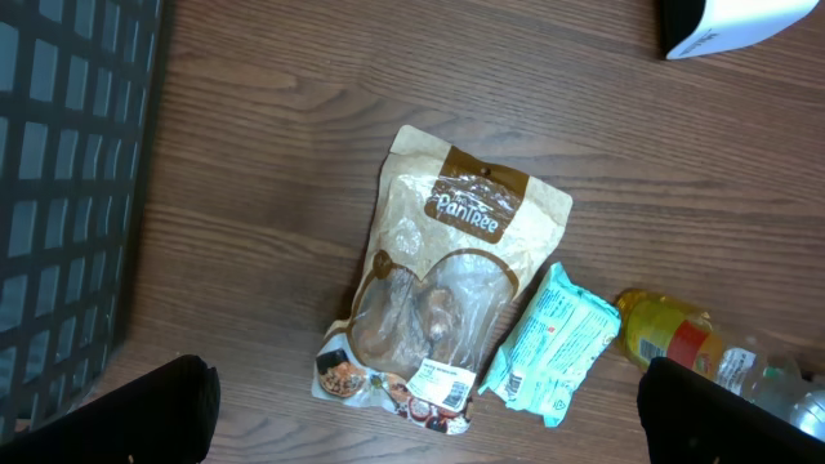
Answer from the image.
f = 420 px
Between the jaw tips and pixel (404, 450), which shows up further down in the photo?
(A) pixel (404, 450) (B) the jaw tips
(A)
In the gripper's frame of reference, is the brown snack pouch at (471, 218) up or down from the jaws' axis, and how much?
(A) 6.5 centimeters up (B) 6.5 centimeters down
(B)
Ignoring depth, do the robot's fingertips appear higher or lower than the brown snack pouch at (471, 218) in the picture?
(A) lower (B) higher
(A)
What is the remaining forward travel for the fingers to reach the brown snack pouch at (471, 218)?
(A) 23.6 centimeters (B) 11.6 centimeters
(A)
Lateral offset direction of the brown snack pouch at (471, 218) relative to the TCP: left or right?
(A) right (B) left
(A)
